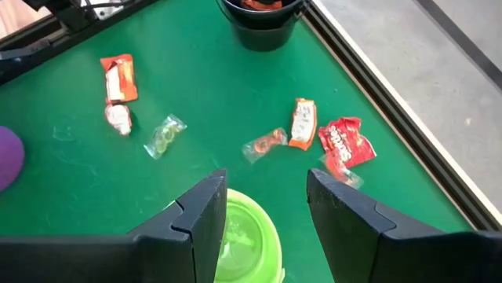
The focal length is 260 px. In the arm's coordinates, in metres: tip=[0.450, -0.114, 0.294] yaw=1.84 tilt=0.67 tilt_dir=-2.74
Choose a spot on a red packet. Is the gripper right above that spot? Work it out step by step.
Red packet: pixel (342, 140)
Where the gripper would land: (276, 210)
Error right in the picture ~ 0.105 m
Error up in the picture ~ 0.104 m
Picture right, in the arm's axes = (cos(yaw), sin(yaw)) = (cos(1.84), sin(1.84)) = (-0.266, 0.964)
Picture up, in the arm's axes = (-sin(yaw), cos(yaw)) = (-0.964, -0.266)
Move = error right * picture right + error up * picture up = 0.105 * (-0.266, 0.964) + 0.104 * (-0.964, -0.266) = (-0.128, 0.074) m
Target = tip + move = (0.450, -0.114) + (-0.128, 0.074) = (0.322, -0.040) m
Distance to move = sqrt((-0.128)**2 + 0.074**2) = 0.148 m
Lined up (within 0.02 m)? 0.148 >= 0.02, so no
